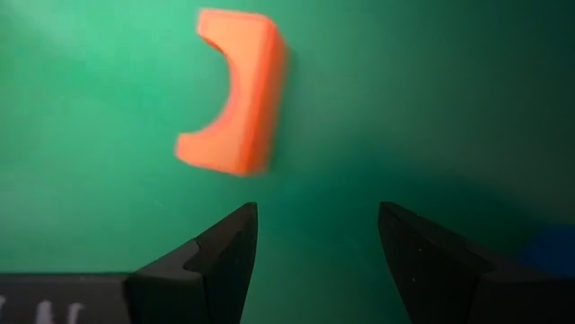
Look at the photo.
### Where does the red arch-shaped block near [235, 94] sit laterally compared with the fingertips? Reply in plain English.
For the red arch-shaped block near [235, 94]: 3.2 centimeters to the left.

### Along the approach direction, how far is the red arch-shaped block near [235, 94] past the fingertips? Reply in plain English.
Looks like 2.4 centimeters.

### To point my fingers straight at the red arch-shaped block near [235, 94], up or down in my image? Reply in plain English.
Looks like up.

